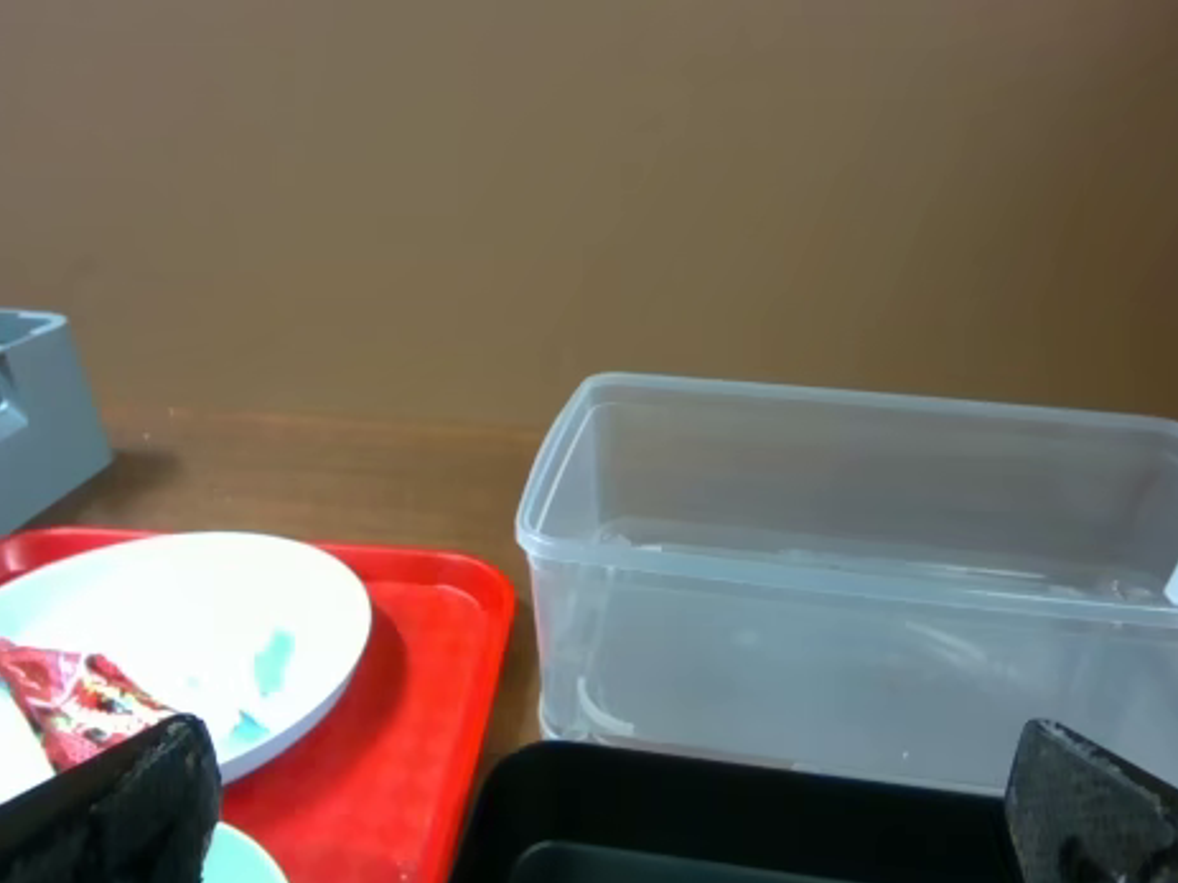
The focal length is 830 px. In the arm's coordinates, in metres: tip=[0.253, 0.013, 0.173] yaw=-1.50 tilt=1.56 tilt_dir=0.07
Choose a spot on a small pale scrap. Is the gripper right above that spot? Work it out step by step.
Small pale scrap: pixel (270, 667)
Where the gripper would land: below the image
Offset right in the image ≈ -0.149 m
Offset up in the image ≈ 0.221 m
Image right, in the arm's axes = (cos(yaw), sin(yaw)) = (cos(-1.50), sin(-1.50)) = (0.071, -0.997)
Image up, in the arm's axes = (-sin(yaw), cos(yaw)) = (0.997, 0.071)
Move = offset right * image right + offset up * image up = -0.149 * (0.071, -0.997) + 0.221 * (0.997, 0.071) = (0.210, 0.164) m
New position = tip + move = (0.253, 0.013) + (0.210, 0.164) = (0.463, 0.177) m
Distance to move = sqrt(0.210^2 + 0.164^2) = 0.266 m
Lined up (within 0.02 m)? 0.266 >= 0.02, so no
